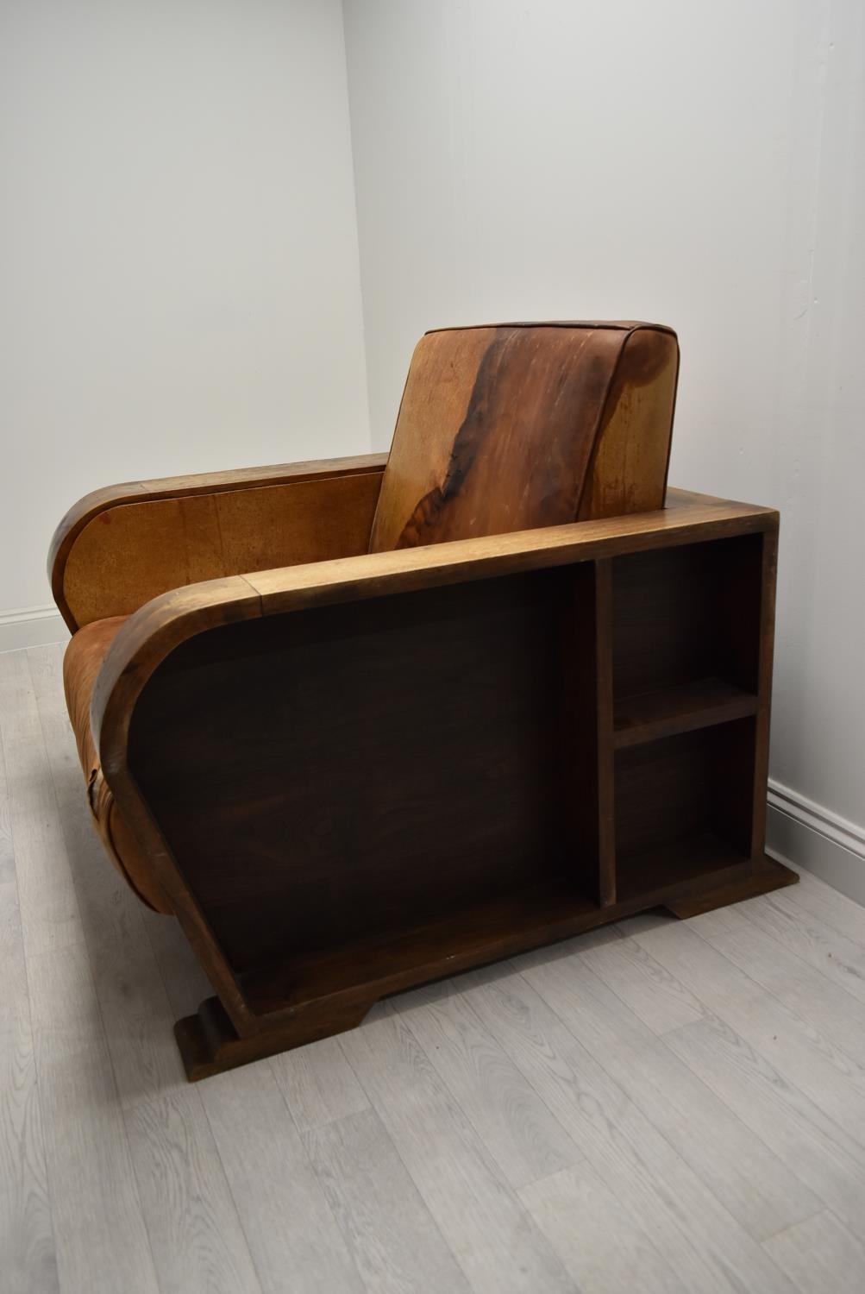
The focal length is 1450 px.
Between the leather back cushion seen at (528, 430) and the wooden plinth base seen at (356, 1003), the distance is 0.79 m.
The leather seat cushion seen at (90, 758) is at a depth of 1.89 m.
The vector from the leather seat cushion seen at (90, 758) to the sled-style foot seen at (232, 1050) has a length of 0.42 m.
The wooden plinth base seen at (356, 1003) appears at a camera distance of 1.88 m.
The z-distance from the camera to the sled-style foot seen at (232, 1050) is 1.83 m.
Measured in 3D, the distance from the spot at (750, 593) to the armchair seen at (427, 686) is 0.47 m.
